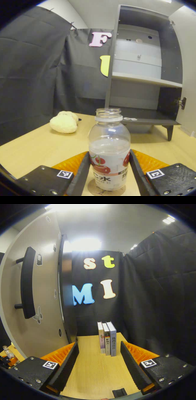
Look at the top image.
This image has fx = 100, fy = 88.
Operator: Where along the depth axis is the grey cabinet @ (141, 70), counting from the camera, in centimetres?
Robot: 13.9 centimetres
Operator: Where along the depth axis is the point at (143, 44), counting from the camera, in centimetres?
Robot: 13.4 centimetres
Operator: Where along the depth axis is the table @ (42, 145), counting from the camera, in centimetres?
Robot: 7.3 centimetres
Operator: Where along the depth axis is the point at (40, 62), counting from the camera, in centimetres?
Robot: 19.3 centimetres
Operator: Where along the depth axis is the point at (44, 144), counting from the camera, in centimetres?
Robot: 7.6 centimetres
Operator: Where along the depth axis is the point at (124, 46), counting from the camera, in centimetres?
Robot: 13.9 centimetres
